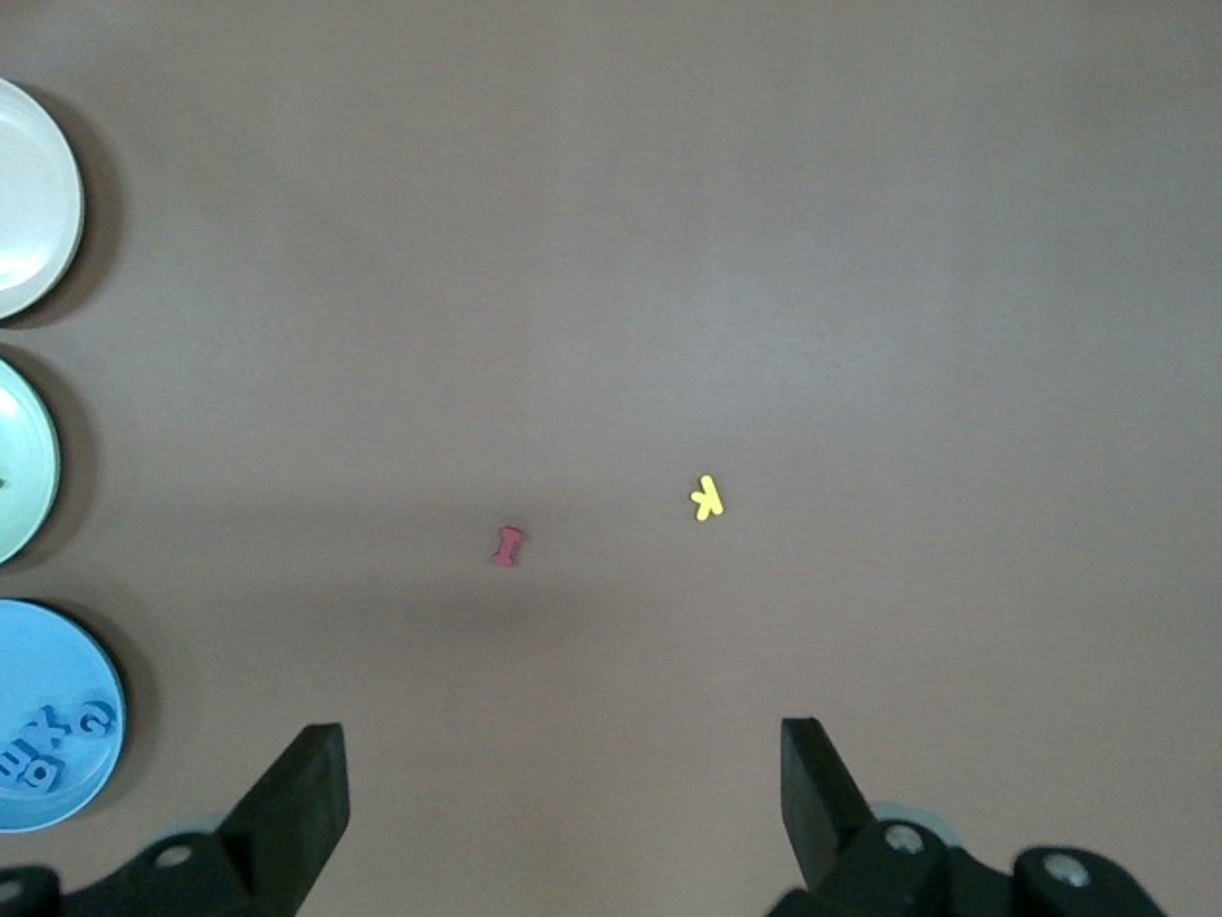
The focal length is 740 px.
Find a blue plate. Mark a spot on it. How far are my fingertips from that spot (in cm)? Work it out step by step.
Where the fingertips would meet: pixel (566, 730), depth ≈ 16.4 cm
Blue plate: pixel (62, 692), depth ≈ 62.8 cm
Forward = object depth - fingertip depth = 62.8 - 16.4 = 46.4 cm
Right of the fingertips ≈ -46.4 cm
Down from the fingertips ≈ 13.9 cm
Distance = sqrt(forward^2 + right^2 + down^2) = sqrt(46.4^2 + (-46.4)^2 + 13.9^2) = 67.1 cm
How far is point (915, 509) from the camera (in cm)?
60.8
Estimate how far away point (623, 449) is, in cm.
60.9
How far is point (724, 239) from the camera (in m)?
0.60
